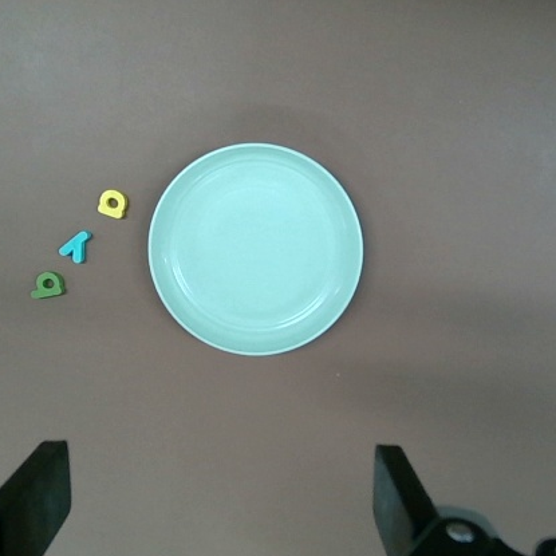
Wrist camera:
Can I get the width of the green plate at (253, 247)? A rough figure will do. Approximately 0.20 meters
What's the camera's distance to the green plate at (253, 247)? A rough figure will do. Approximately 0.50 meters
